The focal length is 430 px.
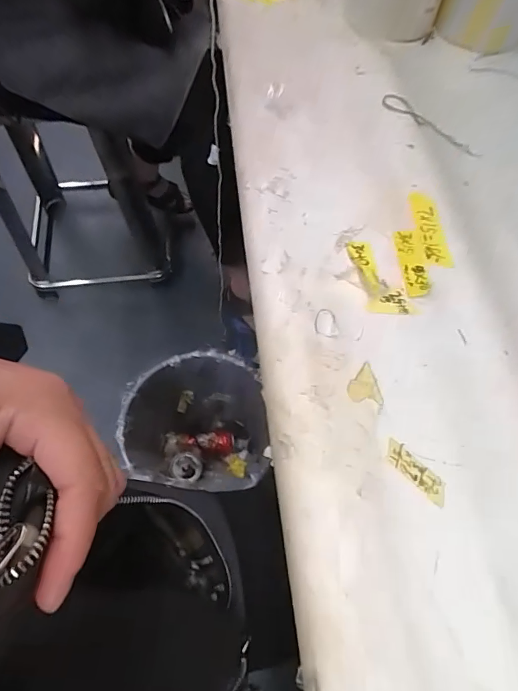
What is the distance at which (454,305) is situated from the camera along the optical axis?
246 mm

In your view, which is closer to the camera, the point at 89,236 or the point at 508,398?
the point at 508,398

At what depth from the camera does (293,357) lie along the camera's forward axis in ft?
0.760

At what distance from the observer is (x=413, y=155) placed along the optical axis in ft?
0.998

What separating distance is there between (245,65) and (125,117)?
1.299 feet

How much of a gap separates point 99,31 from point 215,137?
0.650 feet

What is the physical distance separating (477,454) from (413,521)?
47mm

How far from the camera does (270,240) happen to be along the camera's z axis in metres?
0.273

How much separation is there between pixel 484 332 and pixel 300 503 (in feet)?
0.460

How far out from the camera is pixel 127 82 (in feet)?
2.125

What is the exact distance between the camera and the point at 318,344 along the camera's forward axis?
23.7 centimetres

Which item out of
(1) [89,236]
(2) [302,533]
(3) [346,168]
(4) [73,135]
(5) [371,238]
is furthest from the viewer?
(1) [89,236]

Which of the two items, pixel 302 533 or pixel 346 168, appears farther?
pixel 346 168

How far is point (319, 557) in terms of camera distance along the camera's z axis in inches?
7.06

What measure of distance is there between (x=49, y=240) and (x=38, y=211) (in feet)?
0.399

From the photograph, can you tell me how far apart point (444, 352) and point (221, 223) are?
577mm

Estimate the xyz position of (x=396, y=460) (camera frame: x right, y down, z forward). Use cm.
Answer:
(6.6, 5.7, 20.5)

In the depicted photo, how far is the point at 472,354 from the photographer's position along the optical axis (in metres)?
0.232

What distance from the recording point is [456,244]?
26.7cm

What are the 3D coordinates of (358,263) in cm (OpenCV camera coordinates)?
(5.9, -4.7, 26.2)

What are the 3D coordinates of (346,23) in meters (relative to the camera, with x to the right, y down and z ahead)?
(0.075, -0.276, 0.400)

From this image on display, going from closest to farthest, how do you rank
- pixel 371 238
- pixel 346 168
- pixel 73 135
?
pixel 371 238, pixel 346 168, pixel 73 135
